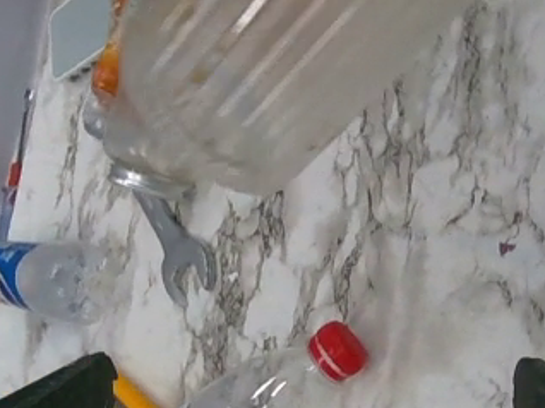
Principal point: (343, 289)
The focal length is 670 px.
What are the coordinates, in millimetres, of the blue-capped bottle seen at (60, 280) in a camera-centered frame with axes x right, y down, z forward?

-221, -7, 523

